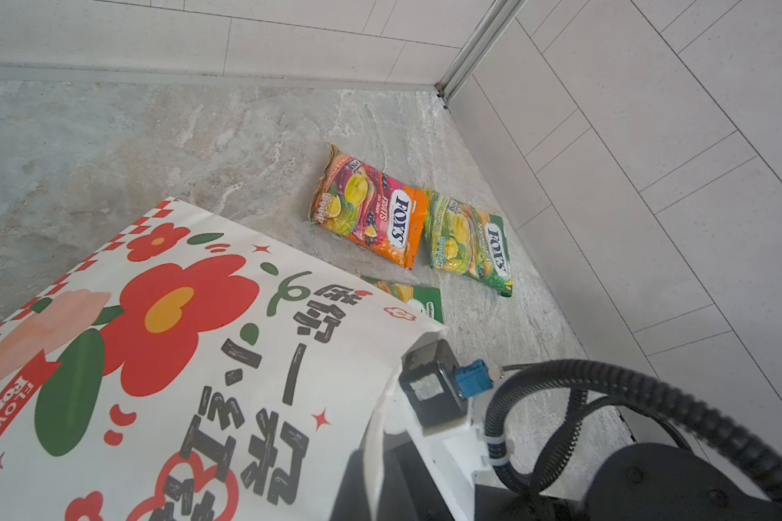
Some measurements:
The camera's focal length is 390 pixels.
- Would the robot find the crisp bag at column 365, row 203 too wide for its fingers, which open to 10 centimetres? (Y/N)
- Y.
- How far should the crisp bag at column 365, row 203 move left/right, up/down and forward/back, in the camera's frame, to reach where the Spring Tea packet at column 467, row 243 is? Use centimetres.
- Right: 16 centimetres, down: 5 centimetres and forward: 6 centimetres.
